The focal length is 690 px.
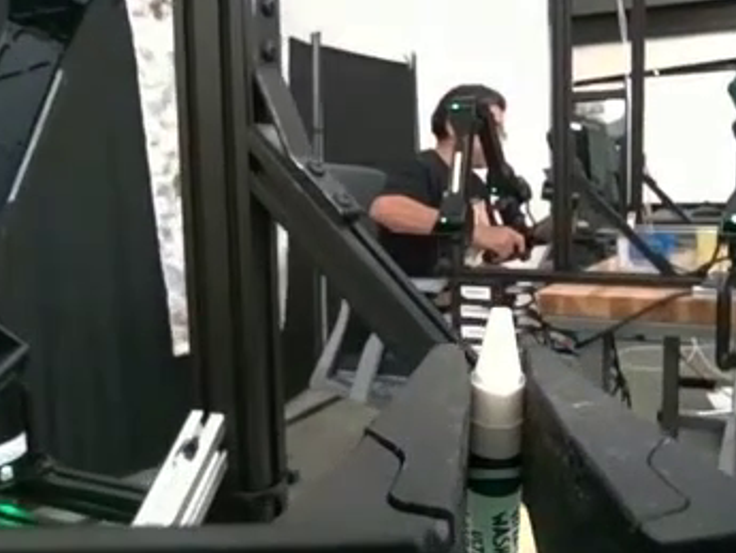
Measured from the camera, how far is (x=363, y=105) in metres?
3.429

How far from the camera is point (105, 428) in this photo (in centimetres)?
243.0

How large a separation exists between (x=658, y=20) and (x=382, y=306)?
445.8 cm

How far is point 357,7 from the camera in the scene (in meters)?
3.577

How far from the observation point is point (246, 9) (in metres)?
0.296

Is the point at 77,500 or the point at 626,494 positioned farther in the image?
the point at 77,500

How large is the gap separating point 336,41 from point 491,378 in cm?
355.6

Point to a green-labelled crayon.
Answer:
(493, 509)

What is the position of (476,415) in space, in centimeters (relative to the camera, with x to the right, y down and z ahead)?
(1.5, 1.9, 9.4)

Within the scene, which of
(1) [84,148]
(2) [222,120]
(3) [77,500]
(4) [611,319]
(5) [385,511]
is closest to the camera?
(5) [385,511]

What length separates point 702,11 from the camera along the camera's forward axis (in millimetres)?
3879

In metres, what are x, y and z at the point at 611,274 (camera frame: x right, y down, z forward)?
(0.476, -0.004, 1.314)

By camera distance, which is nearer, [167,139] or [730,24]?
[167,139]

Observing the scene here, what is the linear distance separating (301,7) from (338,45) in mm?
258

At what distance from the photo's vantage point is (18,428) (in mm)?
479

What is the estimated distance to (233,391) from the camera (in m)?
0.314

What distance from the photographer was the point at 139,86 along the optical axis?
2.606 meters

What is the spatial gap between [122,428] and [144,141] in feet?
3.343
